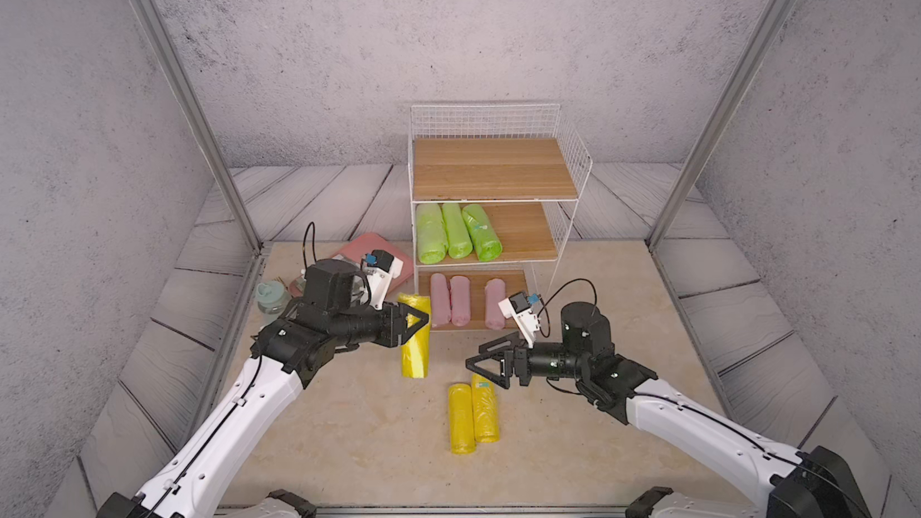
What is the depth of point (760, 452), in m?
0.454
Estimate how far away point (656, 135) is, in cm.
102.4
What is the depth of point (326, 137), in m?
1.027
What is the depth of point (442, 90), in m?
0.941
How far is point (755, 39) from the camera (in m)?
0.839
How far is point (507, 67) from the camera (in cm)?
90.0
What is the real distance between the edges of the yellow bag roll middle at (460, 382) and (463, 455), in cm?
14.1
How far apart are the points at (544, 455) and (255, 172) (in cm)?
96.6
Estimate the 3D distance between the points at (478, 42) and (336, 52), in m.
0.297
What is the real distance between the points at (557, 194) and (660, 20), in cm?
43.9
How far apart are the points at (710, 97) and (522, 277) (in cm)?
59.1
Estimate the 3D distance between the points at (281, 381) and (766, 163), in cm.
99.3
